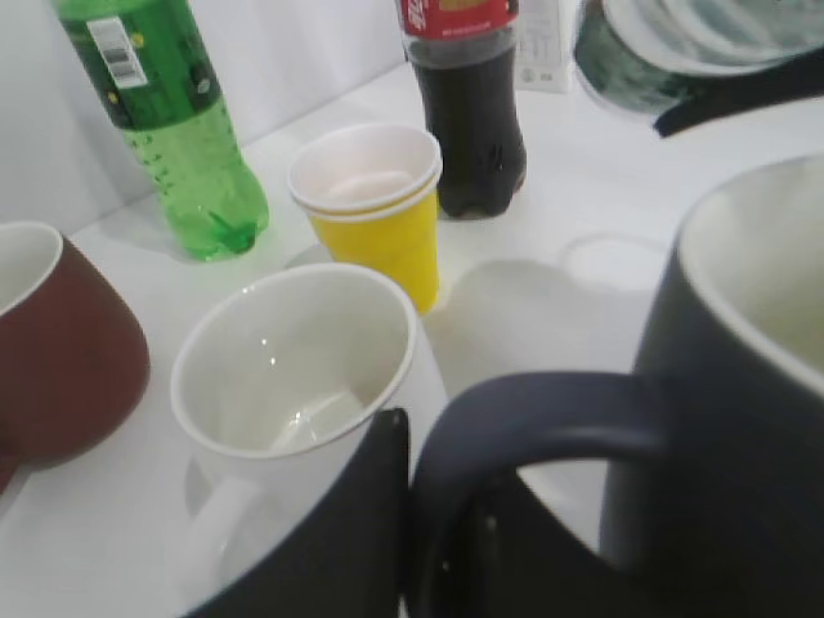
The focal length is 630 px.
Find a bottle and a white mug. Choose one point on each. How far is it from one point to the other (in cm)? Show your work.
Bottle: pixel (142, 50), depth ≈ 30.1 cm
White mug: pixel (285, 374), depth ≈ 24.9 cm
Offset across the image ≈ 16.5 cm
Depth offset = 30.1 − 24.9 = 5.2 cm
Distance = √(offset across the image² + depth offset²) = √(16.5² + 5.2²) = 17.3 cm
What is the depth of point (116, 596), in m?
0.24
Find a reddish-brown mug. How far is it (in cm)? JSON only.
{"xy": [72, 341], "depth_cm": 26.8}
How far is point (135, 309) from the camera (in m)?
0.37
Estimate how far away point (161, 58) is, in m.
0.31
